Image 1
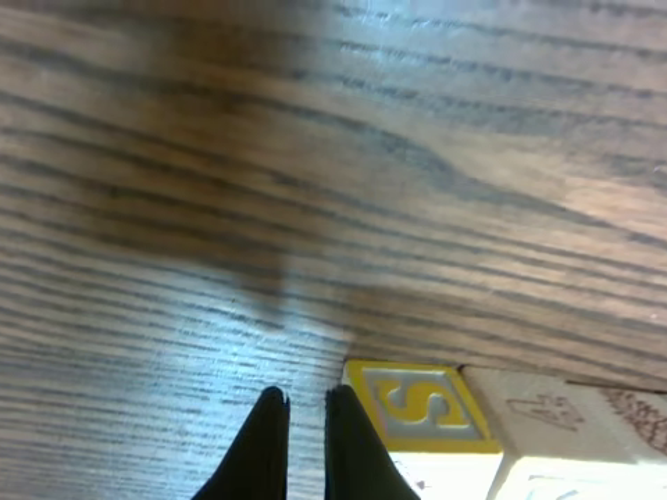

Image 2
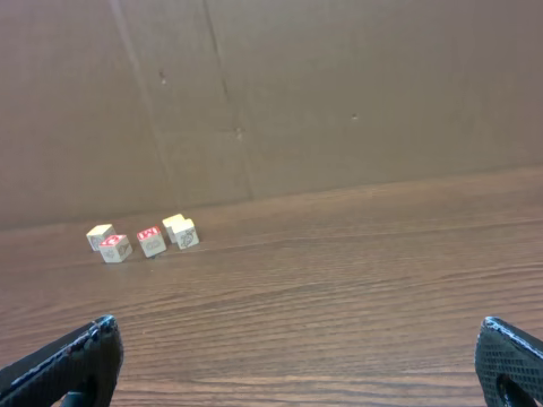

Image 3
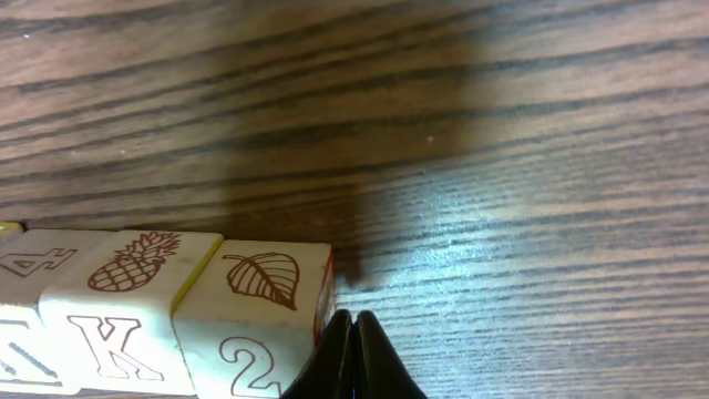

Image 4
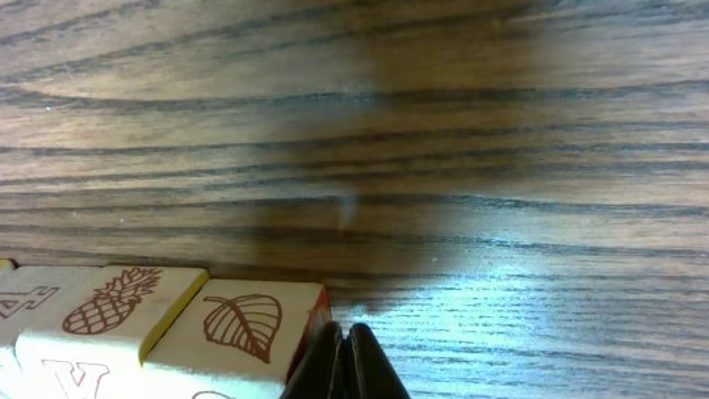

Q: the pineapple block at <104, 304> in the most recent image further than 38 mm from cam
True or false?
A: true
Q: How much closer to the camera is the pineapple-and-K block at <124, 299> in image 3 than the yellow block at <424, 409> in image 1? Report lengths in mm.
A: 24 mm
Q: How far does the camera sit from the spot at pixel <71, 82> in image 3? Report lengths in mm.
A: approx. 84 mm
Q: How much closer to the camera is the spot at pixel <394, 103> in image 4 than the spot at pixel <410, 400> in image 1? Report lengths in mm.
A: 24 mm
